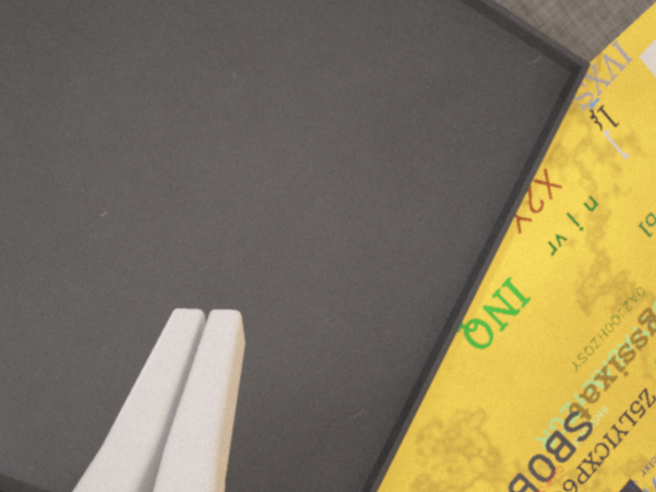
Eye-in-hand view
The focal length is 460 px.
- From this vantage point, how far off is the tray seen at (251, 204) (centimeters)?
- Close to 21.0 cm.
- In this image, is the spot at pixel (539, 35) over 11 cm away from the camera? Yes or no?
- Yes
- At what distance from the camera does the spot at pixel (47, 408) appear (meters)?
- Roughly 0.202 m.
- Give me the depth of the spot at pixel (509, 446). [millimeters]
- About 241 mm from the camera.
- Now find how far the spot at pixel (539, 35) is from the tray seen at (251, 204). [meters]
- Approximately 0.156 m.
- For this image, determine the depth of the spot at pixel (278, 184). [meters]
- Estimated at 0.211 m.
